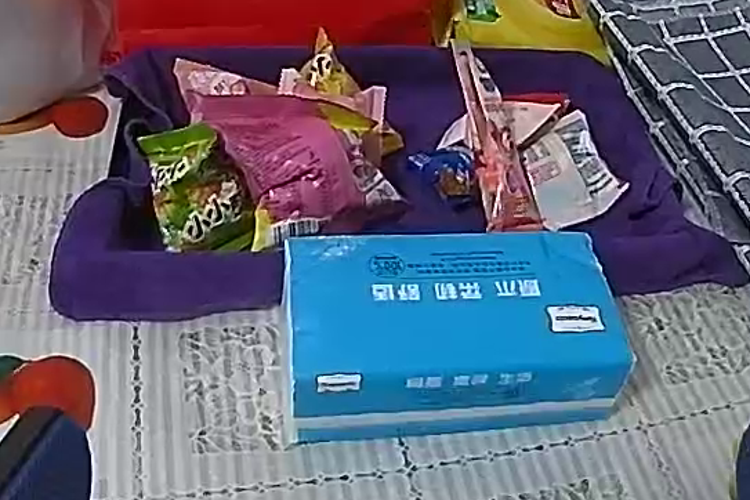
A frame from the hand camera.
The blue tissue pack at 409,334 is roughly 9.3 centimetres across.
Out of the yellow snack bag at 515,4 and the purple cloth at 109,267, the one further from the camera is the yellow snack bag.
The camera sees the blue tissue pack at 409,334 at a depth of 36.4 centimetres.
